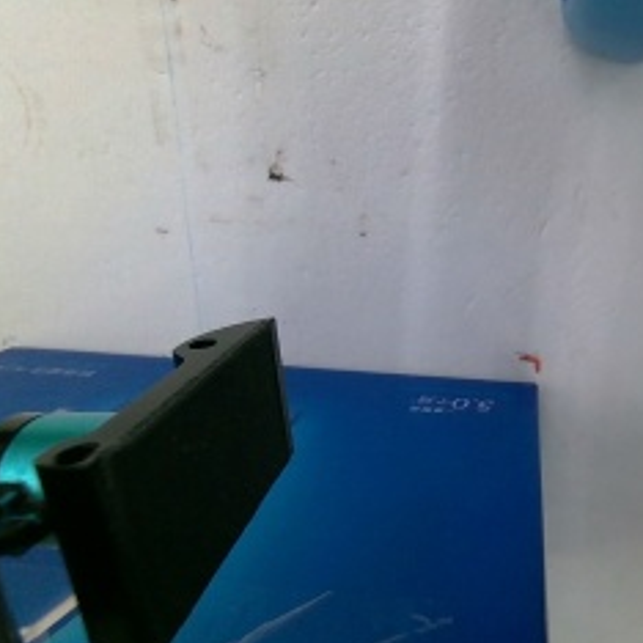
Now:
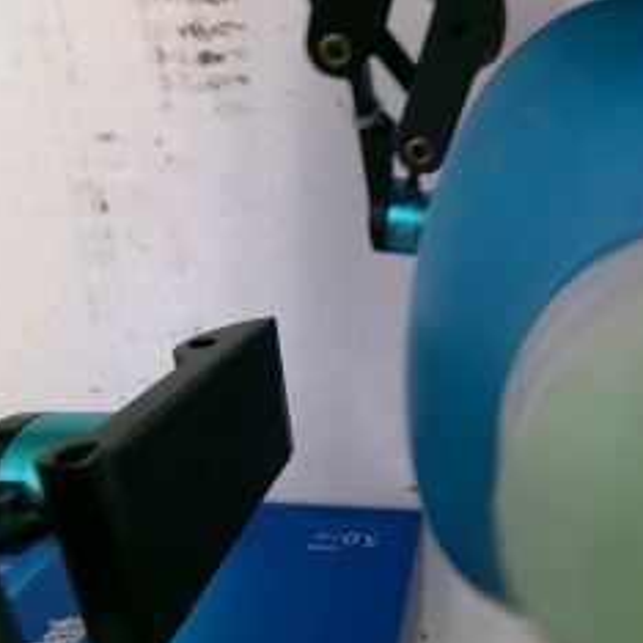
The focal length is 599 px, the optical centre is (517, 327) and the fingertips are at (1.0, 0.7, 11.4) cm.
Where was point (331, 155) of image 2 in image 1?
out of view
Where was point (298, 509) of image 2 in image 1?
[391, 377]
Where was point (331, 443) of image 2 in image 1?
[431, 300]
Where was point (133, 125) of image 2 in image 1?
out of view
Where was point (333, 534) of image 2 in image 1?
[439, 399]
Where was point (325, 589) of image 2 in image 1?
[436, 453]
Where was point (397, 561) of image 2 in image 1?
[519, 428]
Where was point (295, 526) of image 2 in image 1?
[391, 390]
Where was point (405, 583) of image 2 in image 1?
[534, 450]
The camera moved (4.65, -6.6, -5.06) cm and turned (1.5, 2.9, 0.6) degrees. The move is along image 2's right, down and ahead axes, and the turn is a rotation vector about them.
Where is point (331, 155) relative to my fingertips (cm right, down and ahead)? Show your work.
Same point in image 1: out of view, so can't triangulate
Depth by eye ≈ 27.5 cm
Right of the camera = (x − centre x) × depth ÷ focal length = (331 − 517) × 27.5 ÷ 599 = -8.5 cm
Down from the camera = (y − centre y) × depth ÷ focal length = (155 − 327) × 27.5 ÷ 599 = -7.9 cm
From the fingertips = (right, down, depth) − fingertips = (-8.5, -7.9, 27.5) − (1.0, 0.7, 11.4) = (-9.5, -8.6, 16.1) cm
If I closed now, would that point be between the fingertips? no
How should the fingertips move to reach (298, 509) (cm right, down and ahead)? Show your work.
Same point in image 1: (391, 377)
Lens distortion: small
With the camera's turn undone = (391, 377) rotated by (-1.5, -2.9, -0.6) degrees = (359, 395)
Disparity in y = 395 − 509 = -114 px
Pixels from centre = 395 − 327 = 68 px
Depth = (focal length × move down − pixels from centre × move ahead) ÷ disparity = (599 × (-6.6) − 68 × (-5.06)) ÷ (-114) = (-3953.4 − (-344.08)) ÷ (-114) = -3609.32 ÷ (-114) = 31.7 cm
Right of the camera = (x − centre x) × depth ÷ focal length = (298 − 517) × 31.7 ÷ 599 = -11.6 cm
Down from the camera = (y − centre y) × depth ÷ focal length = (509 − 327) × 31.7 ÷ 599 = 9.6 cm
From the fingertips = (right, down, depth) − fingertips = (-11.6, 9.6, 31.7) − (1.0, 0.7, 11.4) = (-12.6, 8.9, 20.3) cm
If I closed now, would that point be between the fingertips? no
